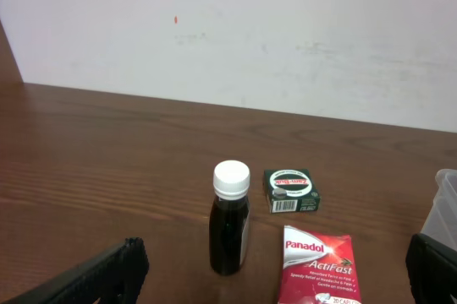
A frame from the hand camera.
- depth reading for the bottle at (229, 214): 9 inches
